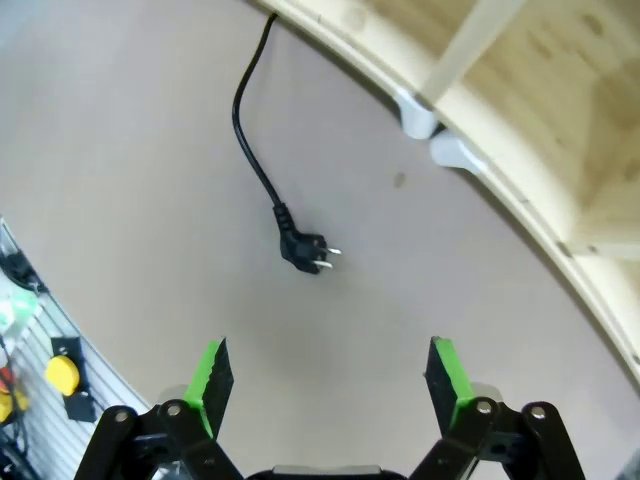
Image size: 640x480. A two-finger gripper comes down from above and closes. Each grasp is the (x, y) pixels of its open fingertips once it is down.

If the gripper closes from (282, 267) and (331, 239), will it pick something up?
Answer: Yes

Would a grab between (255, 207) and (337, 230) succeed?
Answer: Yes

